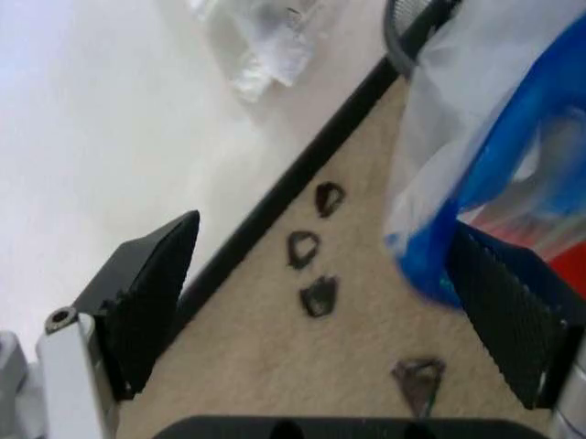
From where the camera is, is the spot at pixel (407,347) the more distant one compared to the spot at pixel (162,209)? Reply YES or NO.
NO.
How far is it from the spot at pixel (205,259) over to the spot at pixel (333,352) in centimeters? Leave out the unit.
26.7
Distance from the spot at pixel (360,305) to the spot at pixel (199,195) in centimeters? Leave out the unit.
28.9
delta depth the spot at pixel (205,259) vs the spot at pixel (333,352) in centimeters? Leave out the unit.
12.7
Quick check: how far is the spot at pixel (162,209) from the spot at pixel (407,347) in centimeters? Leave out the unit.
39.0
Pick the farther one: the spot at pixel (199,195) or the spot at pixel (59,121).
spot at pixel (199,195)
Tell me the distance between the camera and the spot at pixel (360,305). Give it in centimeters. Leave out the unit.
43.5
